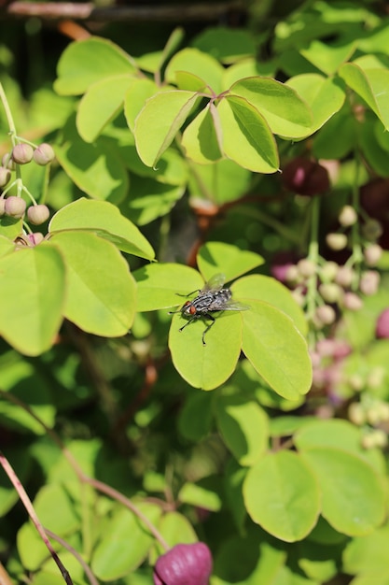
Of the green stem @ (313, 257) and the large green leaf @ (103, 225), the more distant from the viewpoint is the green stem.
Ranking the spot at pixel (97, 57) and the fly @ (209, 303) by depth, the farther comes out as the spot at pixel (97, 57).
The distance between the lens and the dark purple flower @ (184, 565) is 23.2 centimeters.
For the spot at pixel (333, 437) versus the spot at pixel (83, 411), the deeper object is the spot at pixel (83, 411).
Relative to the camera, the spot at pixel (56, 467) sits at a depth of 29.0 centimeters.
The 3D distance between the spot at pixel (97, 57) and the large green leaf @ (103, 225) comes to 6.8 centimeters.
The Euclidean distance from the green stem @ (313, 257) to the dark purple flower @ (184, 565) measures 8.1 centimeters.
